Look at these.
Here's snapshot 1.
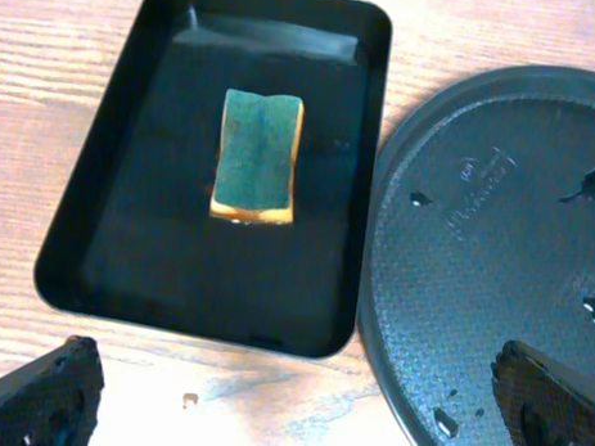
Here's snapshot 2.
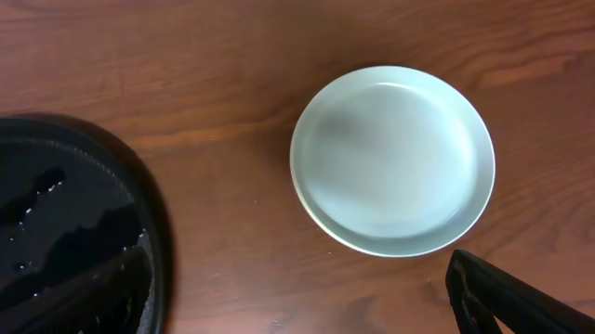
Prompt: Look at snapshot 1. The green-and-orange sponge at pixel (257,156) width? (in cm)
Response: 5.2 cm.

